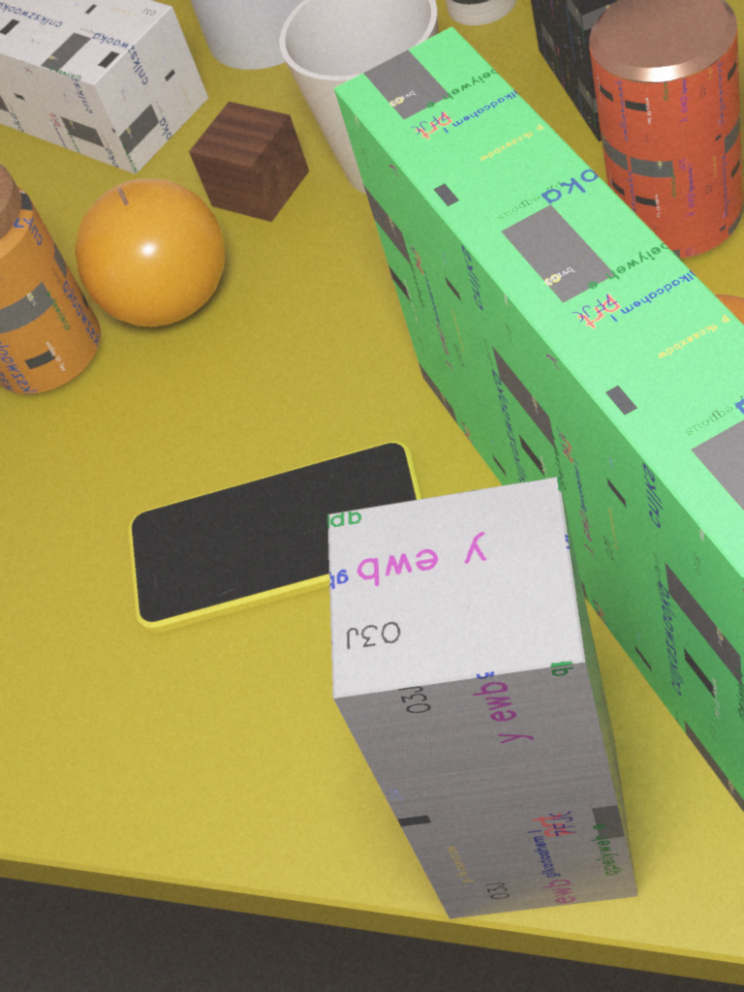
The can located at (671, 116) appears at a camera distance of 0.678 meters.
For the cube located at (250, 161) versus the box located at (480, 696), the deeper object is the cube.
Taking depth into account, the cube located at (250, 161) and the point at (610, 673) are 0.352 meters apart.
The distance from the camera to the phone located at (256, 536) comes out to 0.707 meters.
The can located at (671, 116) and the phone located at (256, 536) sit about 0.271 meters from each other.
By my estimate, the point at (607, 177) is 0.743 meters from the camera.
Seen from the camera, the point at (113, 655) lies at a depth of 0.696 meters.
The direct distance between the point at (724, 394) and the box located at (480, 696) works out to 0.124 meters.
